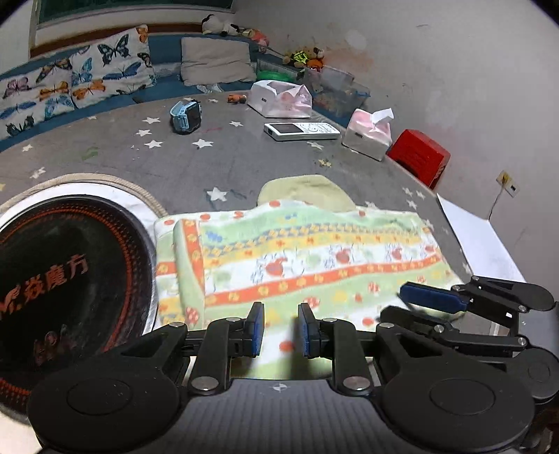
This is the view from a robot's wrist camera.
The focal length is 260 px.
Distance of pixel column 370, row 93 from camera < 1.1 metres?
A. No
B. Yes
A.
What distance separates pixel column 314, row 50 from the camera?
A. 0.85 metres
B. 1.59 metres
B.
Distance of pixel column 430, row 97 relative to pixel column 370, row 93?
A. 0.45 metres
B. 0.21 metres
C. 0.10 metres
A.
